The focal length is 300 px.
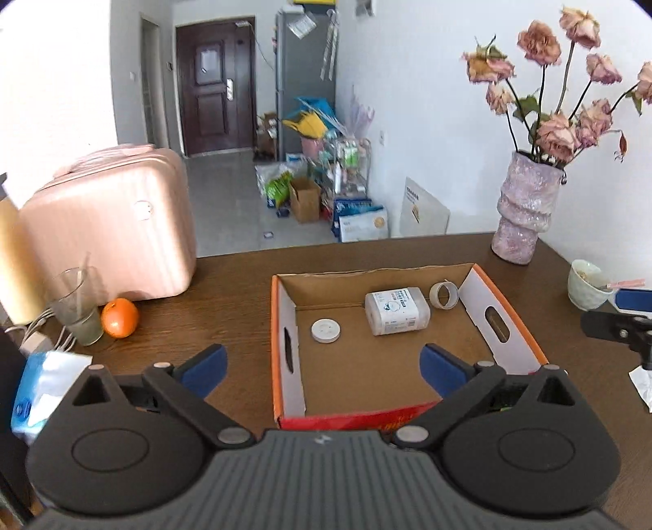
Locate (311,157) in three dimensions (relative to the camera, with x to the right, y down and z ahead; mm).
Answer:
(-114, -993, 2515)

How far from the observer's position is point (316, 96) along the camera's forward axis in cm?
260.0

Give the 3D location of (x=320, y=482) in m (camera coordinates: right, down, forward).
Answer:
(-0.001, 0.038, 0.045)

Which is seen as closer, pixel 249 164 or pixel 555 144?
pixel 555 144

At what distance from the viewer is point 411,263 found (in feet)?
1.94

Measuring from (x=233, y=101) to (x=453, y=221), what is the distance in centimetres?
396.5

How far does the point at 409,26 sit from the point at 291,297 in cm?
158.2

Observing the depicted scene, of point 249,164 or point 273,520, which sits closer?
point 273,520

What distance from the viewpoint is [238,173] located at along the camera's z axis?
11.078ft

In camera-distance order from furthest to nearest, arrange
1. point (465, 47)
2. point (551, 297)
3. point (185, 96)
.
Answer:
1. point (185, 96)
2. point (465, 47)
3. point (551, 297)

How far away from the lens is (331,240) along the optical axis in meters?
2.13

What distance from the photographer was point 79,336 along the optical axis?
0.36 meters

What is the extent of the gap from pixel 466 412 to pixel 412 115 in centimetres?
163.1

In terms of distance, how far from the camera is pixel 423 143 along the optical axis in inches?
52.80

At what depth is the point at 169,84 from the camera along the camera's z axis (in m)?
3.20

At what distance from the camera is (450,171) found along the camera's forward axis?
1173 mm

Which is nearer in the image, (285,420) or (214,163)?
(285,420)

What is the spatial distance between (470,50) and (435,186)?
2.146 feet

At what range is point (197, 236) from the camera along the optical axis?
2.20 meters

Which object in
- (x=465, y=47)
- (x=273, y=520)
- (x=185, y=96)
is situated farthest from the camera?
(x=185, y=96)

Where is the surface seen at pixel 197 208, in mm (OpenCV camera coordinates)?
(-1187, -594, 2631)

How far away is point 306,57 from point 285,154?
1.03 meters

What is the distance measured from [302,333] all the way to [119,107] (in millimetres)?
2742
